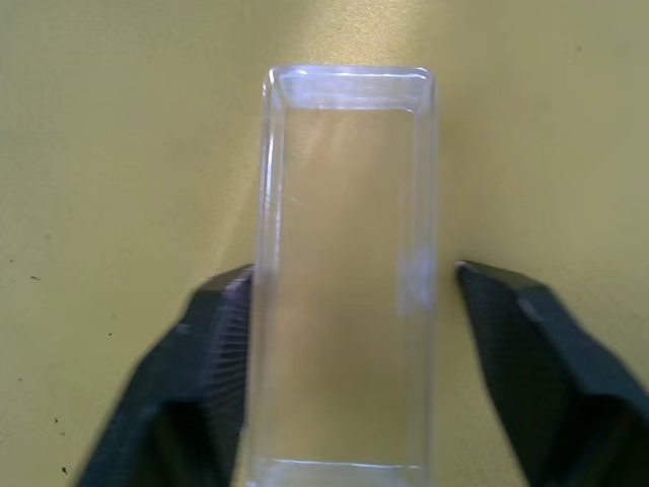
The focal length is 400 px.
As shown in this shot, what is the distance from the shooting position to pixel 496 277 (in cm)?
8.9

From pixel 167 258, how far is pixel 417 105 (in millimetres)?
76

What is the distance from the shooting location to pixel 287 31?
0.107m

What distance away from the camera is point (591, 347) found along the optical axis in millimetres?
65

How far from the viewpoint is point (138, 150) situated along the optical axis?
0.105m

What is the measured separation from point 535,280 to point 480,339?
19mm

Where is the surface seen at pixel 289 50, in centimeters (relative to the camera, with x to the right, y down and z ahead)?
(-0.9, -5.0, 10.6)

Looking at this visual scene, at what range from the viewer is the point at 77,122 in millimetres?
106

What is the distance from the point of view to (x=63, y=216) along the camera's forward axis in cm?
10.4

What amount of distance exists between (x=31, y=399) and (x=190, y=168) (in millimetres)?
72

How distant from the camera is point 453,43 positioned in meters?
0.105

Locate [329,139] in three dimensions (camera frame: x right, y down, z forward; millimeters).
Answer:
(1, -25, 102)

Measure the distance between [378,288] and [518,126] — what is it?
55 mm

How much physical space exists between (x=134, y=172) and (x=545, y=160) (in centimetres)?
10.6

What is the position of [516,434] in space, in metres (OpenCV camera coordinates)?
(0.037, 0.038, 0.074)

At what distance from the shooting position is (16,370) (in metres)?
0.101

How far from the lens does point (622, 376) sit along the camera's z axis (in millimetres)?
62

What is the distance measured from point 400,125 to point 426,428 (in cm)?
7.4
